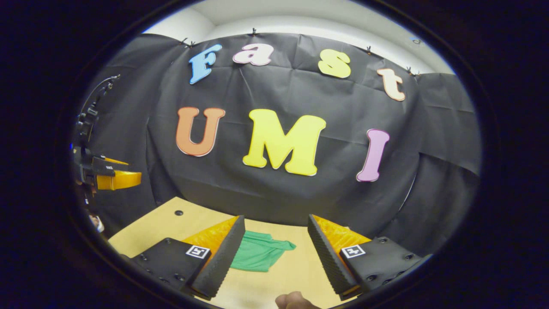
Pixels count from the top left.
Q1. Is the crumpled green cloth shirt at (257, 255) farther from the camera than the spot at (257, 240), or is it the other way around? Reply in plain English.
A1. Of the crumpled green cloth shirt at (257, 255) and the spot at (257, 240), the one with the larger depth is the spot at (257, 240).

